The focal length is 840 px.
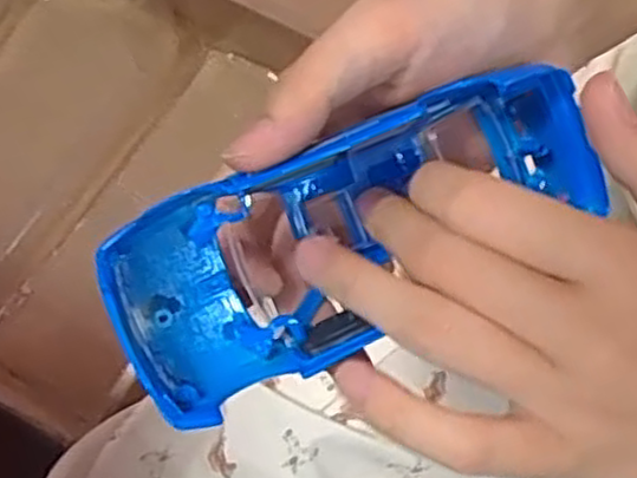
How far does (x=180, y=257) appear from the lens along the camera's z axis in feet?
0.71

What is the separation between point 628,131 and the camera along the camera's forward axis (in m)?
0.19

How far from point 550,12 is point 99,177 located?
481 mm

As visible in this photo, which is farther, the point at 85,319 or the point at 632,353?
the point at 85,319

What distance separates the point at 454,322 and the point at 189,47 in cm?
53.1

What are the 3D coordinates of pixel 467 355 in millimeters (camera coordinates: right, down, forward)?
(33, 26, 188)

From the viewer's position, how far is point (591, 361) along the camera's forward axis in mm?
180

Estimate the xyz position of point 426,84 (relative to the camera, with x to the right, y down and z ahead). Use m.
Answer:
(0.028, -0.040, 0.218)

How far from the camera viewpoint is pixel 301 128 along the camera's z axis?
203 mm

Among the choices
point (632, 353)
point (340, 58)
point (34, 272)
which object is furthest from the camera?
point (34, 272)

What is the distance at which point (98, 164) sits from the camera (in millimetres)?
653

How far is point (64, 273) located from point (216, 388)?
0.46m

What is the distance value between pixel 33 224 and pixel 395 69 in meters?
0.49

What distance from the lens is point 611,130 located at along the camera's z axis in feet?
0.62

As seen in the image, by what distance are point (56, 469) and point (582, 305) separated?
0.38m

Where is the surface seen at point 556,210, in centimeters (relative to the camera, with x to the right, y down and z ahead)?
(5.4, -0.6, 18.8)

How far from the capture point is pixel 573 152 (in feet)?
0.75

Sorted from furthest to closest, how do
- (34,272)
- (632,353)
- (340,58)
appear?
(34,272) > (340,58) > (632,353)

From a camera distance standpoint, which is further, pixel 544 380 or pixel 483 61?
pixel 483 61

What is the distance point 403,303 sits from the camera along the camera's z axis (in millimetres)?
197

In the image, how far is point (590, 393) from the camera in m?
0.18

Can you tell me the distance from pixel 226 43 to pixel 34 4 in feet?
0.57
